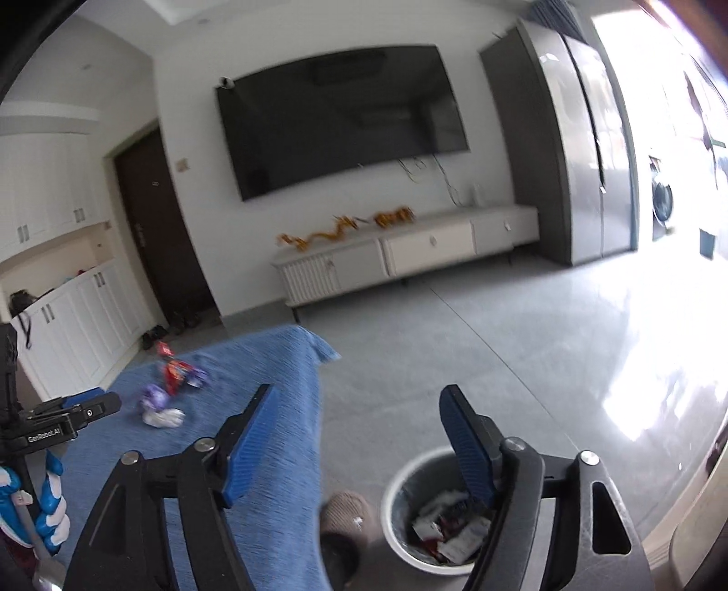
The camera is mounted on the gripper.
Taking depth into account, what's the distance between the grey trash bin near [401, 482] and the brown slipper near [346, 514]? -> about 0.24 meters
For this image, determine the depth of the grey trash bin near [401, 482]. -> about 0.42 meters
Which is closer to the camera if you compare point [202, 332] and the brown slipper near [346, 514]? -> the brown slipper near [346, 514]
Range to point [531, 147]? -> about 1.38 meters
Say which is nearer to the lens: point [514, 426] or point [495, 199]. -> point [514, 426]
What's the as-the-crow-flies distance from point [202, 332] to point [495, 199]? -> about 2.54 meters
